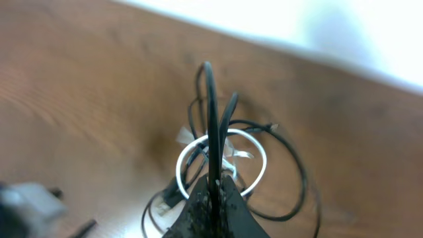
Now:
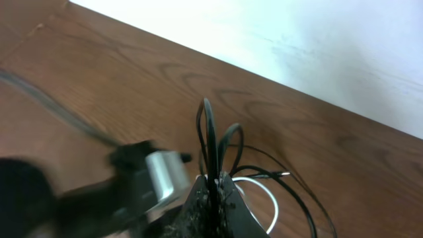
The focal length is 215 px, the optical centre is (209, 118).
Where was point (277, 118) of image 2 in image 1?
[259, 81]
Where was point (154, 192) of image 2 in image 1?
out of view
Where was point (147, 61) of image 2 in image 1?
[93, 24]
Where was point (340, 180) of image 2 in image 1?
[333, 145]
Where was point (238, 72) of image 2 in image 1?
[209, 29]
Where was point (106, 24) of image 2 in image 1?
out of view
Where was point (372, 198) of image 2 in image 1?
[367, 161]
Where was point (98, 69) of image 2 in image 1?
[29, 39]
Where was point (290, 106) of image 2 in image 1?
[273, 65]
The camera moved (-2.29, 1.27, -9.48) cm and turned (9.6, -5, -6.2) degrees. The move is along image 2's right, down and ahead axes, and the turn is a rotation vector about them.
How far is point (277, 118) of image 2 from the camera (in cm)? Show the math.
Same point in image 1: (259, 81)
Lens distortion: small
With the camera's turn undone = (259, 81) rotated by (-9.6, 5, 6.2) degrees = (280, 124)
Shift in y = 124 - 118 = 6 px, too small to triangulate
Depth ~ 56.9 cm
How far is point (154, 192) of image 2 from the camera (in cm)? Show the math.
Same point in image 1: out of view, so can't triangulate
Depth ~ 18.4 cm
